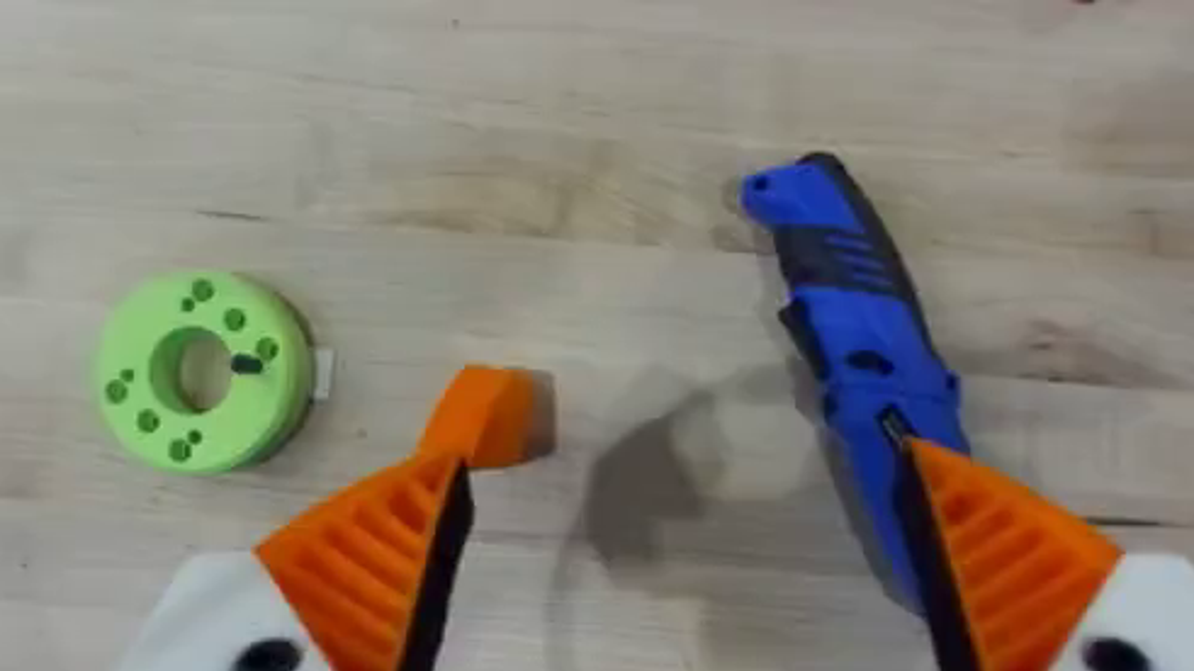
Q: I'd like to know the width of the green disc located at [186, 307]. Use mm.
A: About 92 millimetres, judging by the image.
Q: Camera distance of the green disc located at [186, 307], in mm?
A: Depth: 384 millimetres.
